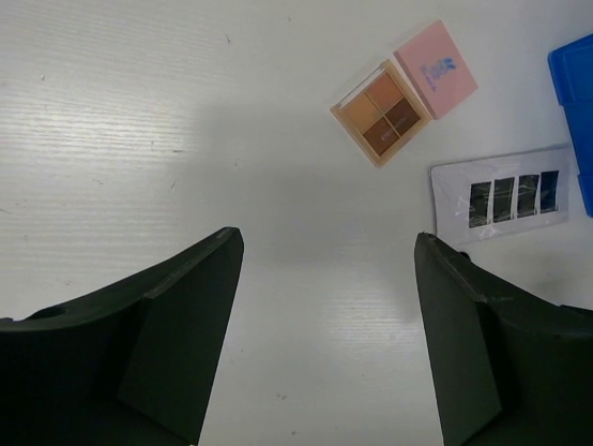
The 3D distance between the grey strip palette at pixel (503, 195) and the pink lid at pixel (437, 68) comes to 0.147 m.
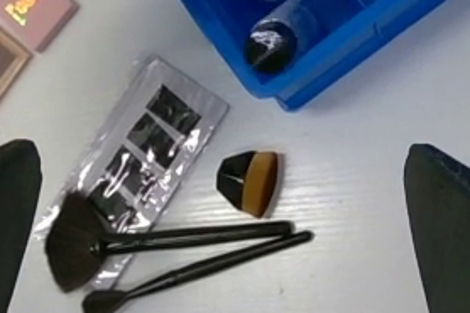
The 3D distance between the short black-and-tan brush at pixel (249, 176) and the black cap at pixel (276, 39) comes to 0.104 m.
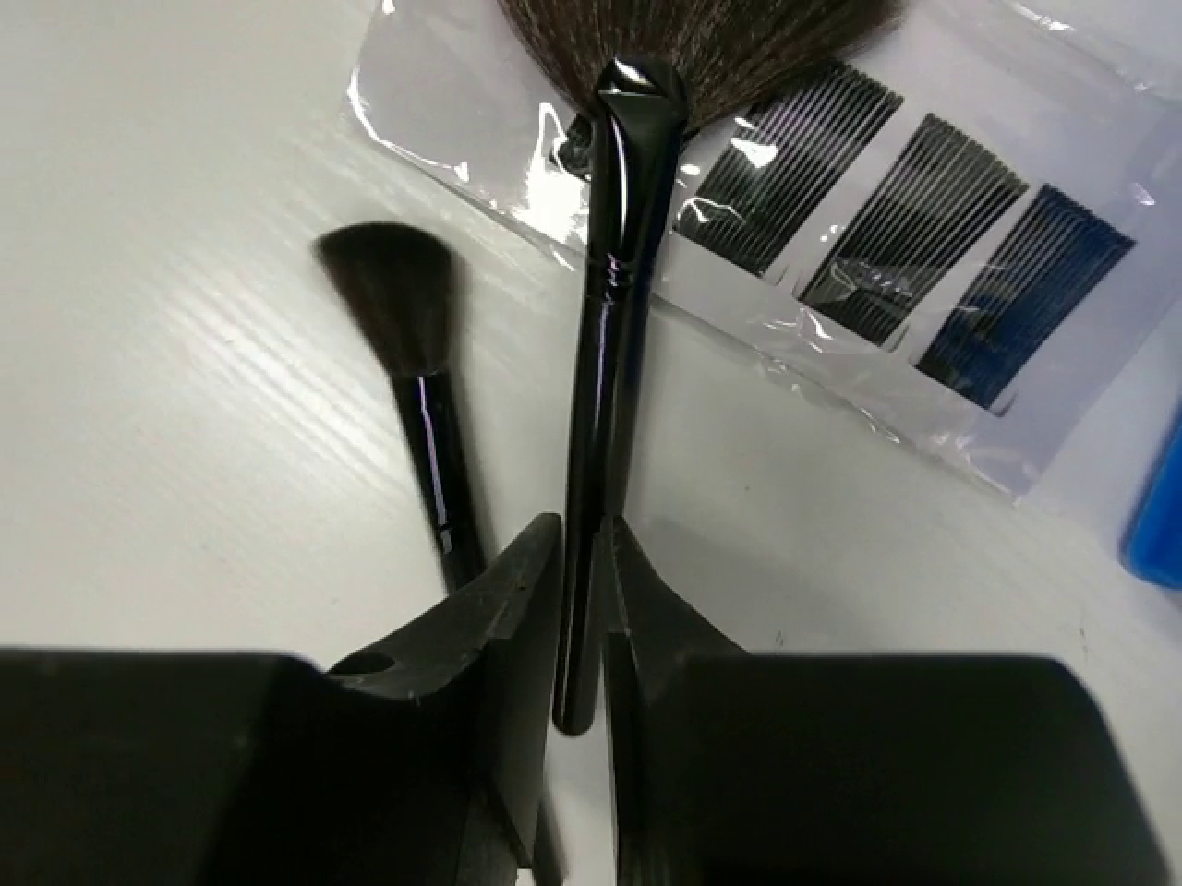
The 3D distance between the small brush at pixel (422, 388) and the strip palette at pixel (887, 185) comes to 0.106 m.
